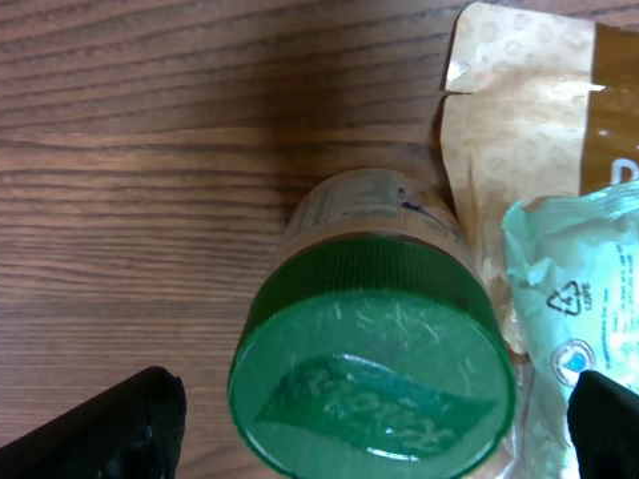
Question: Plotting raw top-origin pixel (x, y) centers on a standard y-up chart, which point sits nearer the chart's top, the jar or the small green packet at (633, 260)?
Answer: the jar

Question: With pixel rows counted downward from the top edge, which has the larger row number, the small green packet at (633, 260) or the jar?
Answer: the jar

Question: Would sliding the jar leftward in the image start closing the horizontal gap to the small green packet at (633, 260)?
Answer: no

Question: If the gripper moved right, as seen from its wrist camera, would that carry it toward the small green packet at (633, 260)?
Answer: yes

